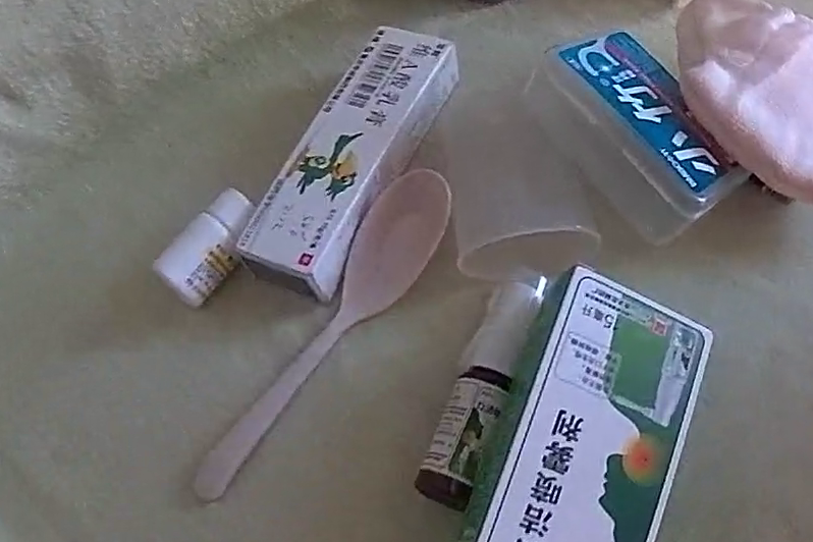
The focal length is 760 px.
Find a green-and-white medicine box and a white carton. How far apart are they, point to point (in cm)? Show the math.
Green-and-white medicine box: pixel (583, 451), depth ≈ 23.7 cm
White carton: pixel (350, 151), depth ≈ 29.9 cm
Gap across the image ≈ 14.6 cm
Depth gap = 29.9 - 23.7 = 6.2 cm
Distance = √(gap across the image² + depth gap²) = √(14.6² + 6.2²) = 15.9 cm
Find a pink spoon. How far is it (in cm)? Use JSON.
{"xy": [353, 305], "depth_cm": 30.0}
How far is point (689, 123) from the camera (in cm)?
28.2
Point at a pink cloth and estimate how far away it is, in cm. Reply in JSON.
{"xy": [781, 99], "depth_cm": 27.3}
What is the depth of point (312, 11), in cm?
35.1
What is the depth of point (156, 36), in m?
0.281
